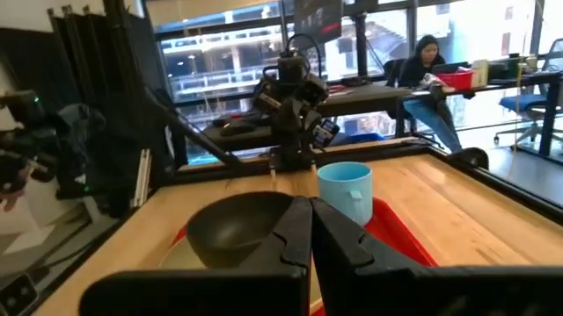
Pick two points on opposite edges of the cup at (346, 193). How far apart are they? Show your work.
Real span ≈ 7.9 cm
Endpoints: (319, 193), (372, 193)
Span in the image = 372 - 319 = 53 px
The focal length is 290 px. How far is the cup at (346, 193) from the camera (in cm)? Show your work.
Distance from the camera = focal length * real span / span in the image = 290 * 7.9 / 53 = 43.2 cm
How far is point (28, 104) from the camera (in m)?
0.649
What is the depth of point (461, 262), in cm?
35.3
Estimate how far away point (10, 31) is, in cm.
234.3
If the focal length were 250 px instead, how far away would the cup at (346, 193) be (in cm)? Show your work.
Distance from the camera = focal length * real span / span in the image = 250 * 7.9 / 53 = 37.3 cm
